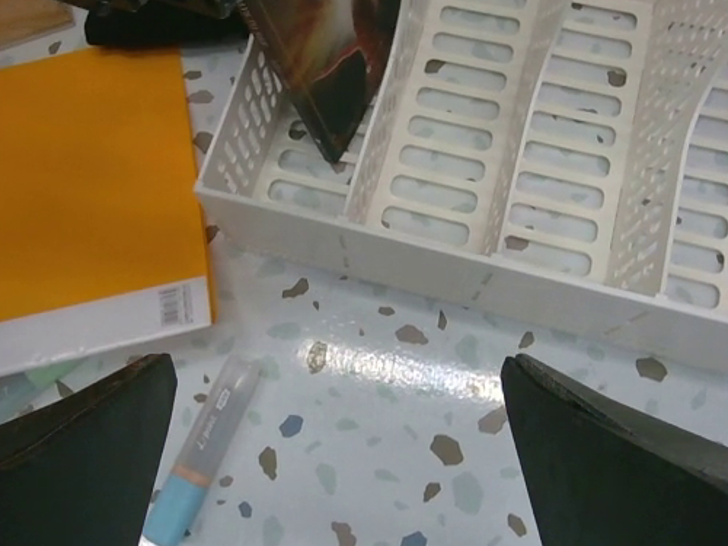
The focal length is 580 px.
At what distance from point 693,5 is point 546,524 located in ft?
1.190

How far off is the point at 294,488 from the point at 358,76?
266mm

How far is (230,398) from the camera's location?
34.5 centimetres

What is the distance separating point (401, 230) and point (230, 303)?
123 mm

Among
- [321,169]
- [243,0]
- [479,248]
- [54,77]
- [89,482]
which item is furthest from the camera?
[54,77]

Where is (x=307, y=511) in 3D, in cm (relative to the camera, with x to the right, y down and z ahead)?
(-3.4, 14.4, 33.7)

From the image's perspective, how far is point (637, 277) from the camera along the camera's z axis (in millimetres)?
324

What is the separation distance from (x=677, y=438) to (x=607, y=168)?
0.343 meters

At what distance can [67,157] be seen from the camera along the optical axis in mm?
398

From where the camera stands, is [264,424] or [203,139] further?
[203,139]

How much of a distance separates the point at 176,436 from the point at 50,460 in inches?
11.27

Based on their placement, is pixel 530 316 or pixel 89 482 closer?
pixel 89 482

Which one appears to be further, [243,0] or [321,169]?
[321,169]

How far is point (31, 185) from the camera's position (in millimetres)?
388

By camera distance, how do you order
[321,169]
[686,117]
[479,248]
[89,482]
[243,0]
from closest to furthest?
[89,482], [243,0], [686,117], [479,248], [321,169]

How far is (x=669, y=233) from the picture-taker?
29.1cm

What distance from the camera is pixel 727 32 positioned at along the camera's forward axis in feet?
1.019

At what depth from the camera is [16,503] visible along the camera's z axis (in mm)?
76

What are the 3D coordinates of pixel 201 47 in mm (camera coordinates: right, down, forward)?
(-123, -171, 435)

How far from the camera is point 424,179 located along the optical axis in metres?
0.395

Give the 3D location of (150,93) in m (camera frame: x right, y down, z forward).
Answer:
(-0.157, -0.132, 0.419)

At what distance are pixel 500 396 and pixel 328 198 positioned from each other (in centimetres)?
17.2

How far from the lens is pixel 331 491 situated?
340 millimetres
